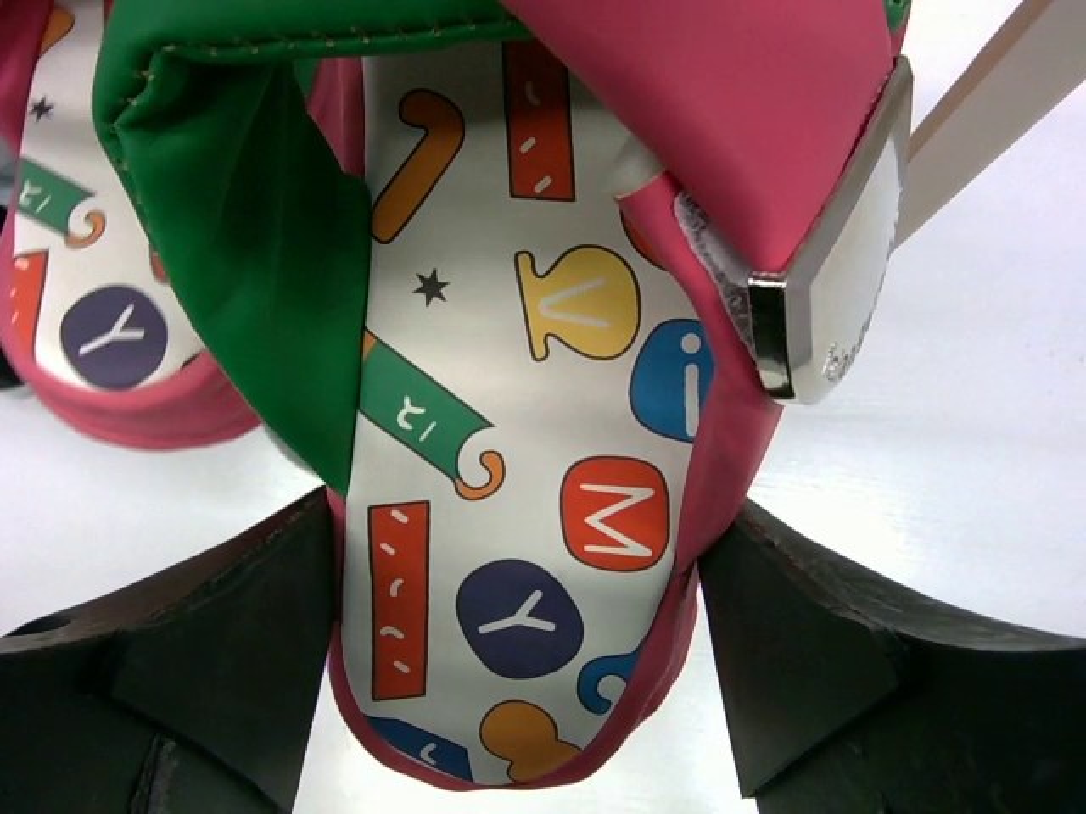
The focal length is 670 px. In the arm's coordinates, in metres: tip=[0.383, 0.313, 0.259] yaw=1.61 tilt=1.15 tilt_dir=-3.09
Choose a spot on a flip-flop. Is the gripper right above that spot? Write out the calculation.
Flip-flop: pixel (511, 511)
Going straight down, the gripper lands at: (522, 498)
Offset right in the picture: about 0.001 m
Offset up in the picture: about -0.007 m
Picture right, in the arm's axes = (cos(yaw), sin(yaw)) = (cos(1.61), sin(1.61)) = (-0.039, 0.999)
Picture up, in the arm's axes = (-sin(yaw), cos(yaw)) = (-0.999, -0.039)
Move = offset right * picture right + offset up * picture up = 0.001 * (-0.039, 0.999) + (-0.007) * (-0.999, -0.039) = (0.007, 0.001) m
Goal = tip + move = (0.383, 0.313) + (0.007, 0.001) = (0.390, 0.314) m
Length of the move = sqrt(0.007^2 + 0.001^2) = 0.007 m
Lined up (within 0.02 m)? 0.007 < 0.02, so yes
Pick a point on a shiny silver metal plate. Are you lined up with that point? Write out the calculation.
Shiny silver metal plate: pixel (830, 255)
Going straight down, the gripper lands at: (522, 498)
Offset right in the picture: about 0.043 m
Offset up in the picture: about 0.015 m
Picture right, in the arm's axes = (cos(yaw), sin(yaw)) = (cos(1.61), sin(1.61)) = (-0.039, 0.999)
Picture up, in the arm's axes = (-sin(yaw), cos(yaw)) = (-0.999, -0.039)
Move = offset right * picture right + offset up * picture up = 0.043 * (-0.039, 0.999) + 0.015 * (-0.999, -0.039) = (-0.017, 0.042) m
Goal = tip + move = (0.383, 0.313) + (-0.017, 0.042) = (0.366, 0.355) m
Length of the move = sqrt((-0.017)^2 + 0.042^2) = 0.045 m
Lined up (within 0.02 m)? 0.045 >= 0.02, so no
